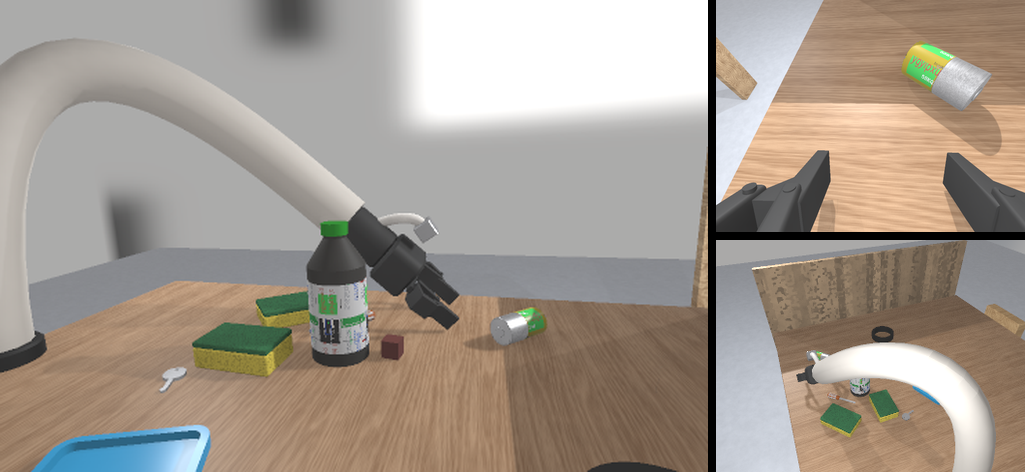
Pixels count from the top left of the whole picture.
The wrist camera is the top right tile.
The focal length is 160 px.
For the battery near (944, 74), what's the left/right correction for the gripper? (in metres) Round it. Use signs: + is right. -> 0.04
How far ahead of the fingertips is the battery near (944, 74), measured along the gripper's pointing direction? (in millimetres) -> 36
